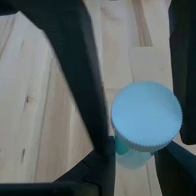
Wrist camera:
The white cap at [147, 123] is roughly 2.7 cm across.
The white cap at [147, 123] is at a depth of 7.1 cm.
